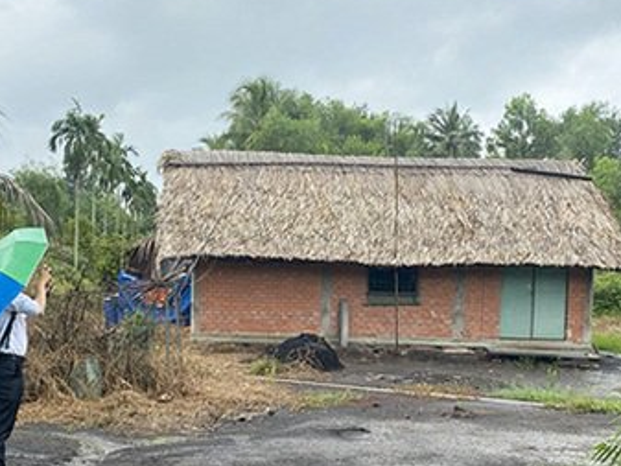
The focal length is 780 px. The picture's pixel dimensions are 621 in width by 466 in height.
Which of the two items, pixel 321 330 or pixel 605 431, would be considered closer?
pixel 605 431

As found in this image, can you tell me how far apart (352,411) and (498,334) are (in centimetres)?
871

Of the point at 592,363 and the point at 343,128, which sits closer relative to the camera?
the point at 592,363

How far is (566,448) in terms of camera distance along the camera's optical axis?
24.5 feet

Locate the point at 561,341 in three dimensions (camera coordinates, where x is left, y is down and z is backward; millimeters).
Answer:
(-5541, 2419, -17363)

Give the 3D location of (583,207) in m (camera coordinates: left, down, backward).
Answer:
(-6.33, -0.58, -18.47)

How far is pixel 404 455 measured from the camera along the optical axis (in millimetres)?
6844

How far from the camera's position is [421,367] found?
1484 centimetres

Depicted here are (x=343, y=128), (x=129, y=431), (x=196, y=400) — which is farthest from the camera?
(x=343, y=128)

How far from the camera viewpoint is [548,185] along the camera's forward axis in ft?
62.6

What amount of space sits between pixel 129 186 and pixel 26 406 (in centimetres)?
3015

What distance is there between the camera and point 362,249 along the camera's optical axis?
16615 millimetres

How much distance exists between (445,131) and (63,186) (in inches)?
824

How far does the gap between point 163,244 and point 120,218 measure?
21.8 metres

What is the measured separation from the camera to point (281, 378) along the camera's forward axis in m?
12.3

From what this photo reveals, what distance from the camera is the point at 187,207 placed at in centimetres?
1724

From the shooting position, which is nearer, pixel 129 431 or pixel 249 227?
pixel 129 431

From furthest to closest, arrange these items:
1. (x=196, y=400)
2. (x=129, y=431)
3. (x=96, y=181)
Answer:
1. (x=96, y=181)
2. (x=196, y=400)
3. (x=129, y=431)

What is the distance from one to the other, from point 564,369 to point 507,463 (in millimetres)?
10075

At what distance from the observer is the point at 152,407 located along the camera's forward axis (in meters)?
8.60

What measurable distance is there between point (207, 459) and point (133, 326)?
3.78 m

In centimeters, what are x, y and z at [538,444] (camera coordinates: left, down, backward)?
(-223, 208, -760)

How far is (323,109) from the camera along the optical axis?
1974 inches
